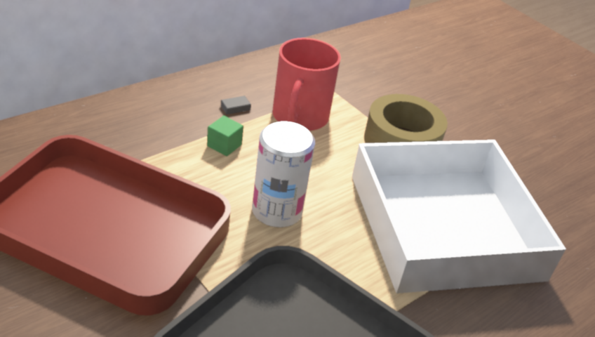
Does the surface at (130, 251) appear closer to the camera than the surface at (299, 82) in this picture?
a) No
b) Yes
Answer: b
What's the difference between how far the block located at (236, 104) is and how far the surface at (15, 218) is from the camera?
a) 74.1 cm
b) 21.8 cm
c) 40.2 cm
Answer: b
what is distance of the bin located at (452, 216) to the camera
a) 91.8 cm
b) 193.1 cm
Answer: a
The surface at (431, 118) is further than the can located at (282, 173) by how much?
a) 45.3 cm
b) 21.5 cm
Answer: b
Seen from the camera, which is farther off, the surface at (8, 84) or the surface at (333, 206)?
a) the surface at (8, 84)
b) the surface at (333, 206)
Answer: a
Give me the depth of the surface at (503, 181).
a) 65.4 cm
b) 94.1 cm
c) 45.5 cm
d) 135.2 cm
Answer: b
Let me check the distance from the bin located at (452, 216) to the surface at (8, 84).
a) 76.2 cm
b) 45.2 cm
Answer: a
